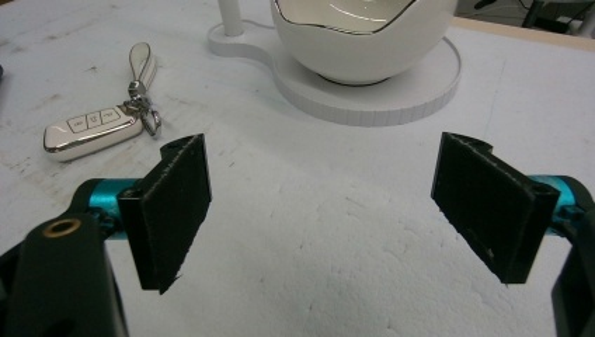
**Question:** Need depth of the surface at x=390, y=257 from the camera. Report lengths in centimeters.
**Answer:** About 15.9 cm

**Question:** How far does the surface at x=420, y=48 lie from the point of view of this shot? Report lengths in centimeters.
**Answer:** About 20.0 cm

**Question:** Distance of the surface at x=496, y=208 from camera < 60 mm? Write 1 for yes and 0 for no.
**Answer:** 0

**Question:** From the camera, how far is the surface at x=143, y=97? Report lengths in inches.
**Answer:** About 9.9 in

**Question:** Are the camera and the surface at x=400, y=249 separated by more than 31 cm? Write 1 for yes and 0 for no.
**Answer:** 0

